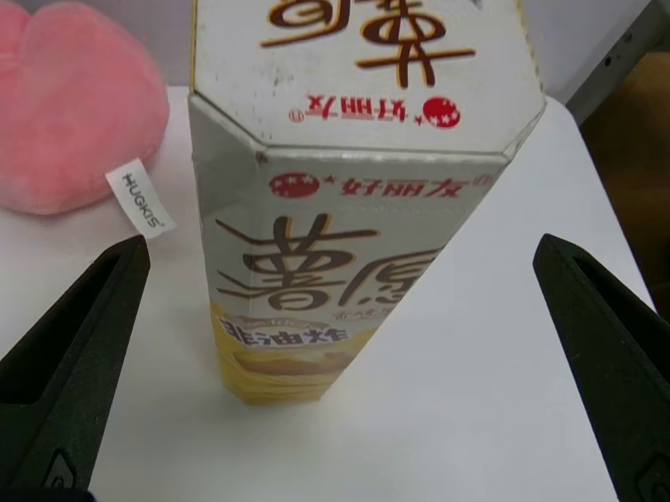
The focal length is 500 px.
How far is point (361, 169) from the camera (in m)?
0.077
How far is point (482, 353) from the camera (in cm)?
29.1
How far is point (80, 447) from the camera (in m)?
0.082
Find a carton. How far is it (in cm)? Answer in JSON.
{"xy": [338, 168], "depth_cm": 7.7}
